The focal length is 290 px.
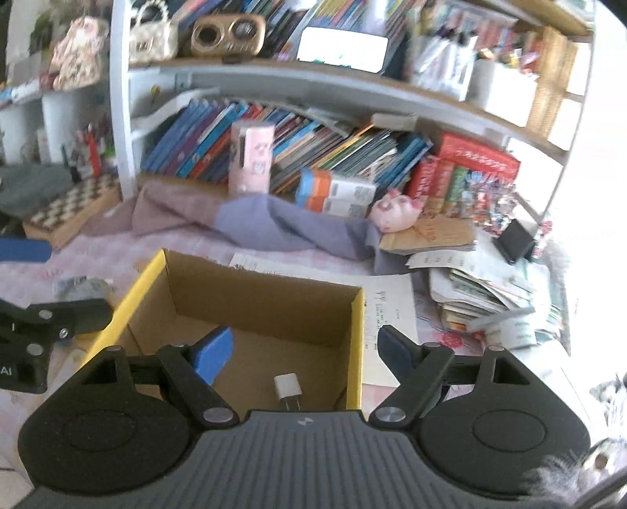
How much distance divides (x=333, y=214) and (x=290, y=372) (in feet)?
1.135

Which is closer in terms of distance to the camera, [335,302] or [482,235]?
[335,302]

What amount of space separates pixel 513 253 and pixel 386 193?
29.1 cm

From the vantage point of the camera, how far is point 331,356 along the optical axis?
14.69 inches

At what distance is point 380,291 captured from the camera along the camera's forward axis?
0.479 m

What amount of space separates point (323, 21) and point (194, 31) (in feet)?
0.795

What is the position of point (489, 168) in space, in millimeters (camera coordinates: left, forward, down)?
(-419, 538, -208)

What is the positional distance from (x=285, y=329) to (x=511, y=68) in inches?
22.26

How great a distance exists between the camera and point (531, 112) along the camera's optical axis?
1.278ft

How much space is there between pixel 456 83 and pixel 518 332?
1.316ft

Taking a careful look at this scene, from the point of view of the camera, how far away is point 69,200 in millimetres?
518

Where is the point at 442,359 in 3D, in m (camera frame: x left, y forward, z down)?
(-0.043, 0.079, 0.031)

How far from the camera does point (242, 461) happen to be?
42 millimetres

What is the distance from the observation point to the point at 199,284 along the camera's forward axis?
1.140 feet

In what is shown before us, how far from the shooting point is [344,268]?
0.532 m

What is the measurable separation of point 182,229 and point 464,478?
60.0 cm

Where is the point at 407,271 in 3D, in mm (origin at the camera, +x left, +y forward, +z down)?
(-188, 505, 21)

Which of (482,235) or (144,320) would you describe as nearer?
(144,320)

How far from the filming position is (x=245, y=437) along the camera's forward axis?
0.048 meters

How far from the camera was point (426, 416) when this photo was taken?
0.053 m

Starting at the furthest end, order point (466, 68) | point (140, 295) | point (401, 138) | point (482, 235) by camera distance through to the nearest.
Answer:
point (401, 138) → point (482, 235) → point (466, 68) → point (140, 295)

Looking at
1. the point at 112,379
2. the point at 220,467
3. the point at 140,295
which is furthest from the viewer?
the point at 140,295
